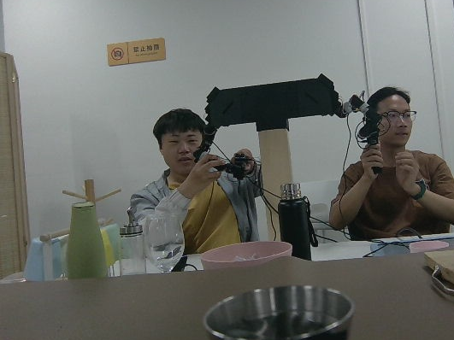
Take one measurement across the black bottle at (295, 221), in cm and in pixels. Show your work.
Physical span ≈ 6.8 cm
Edges: (279, 223), (308, 221)
Apparent span = √((308 − 279)² + (223 − 221)²) = 29 px
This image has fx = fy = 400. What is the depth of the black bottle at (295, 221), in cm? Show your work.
Depth = focal length × physical span / apparent span = 400 × 6.8 / 29 = 93.8 cm
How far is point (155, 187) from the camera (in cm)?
164.7
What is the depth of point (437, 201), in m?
1.489
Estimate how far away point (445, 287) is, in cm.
44.4
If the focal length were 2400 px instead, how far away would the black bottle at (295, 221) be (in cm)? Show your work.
Depth = focal length × physical span / apparent span = 2400 × 6.8 / 29 = 562.8 cm
